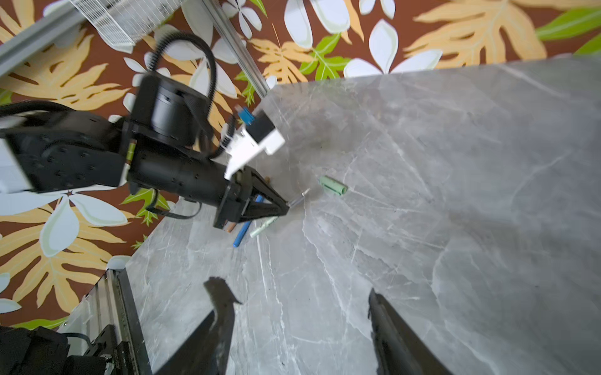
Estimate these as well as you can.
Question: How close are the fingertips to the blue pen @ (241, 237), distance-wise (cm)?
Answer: About 34.0 cm

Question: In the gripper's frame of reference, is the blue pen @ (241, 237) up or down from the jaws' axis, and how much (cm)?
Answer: 18.1 cm down

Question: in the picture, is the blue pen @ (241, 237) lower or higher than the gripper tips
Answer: Higher

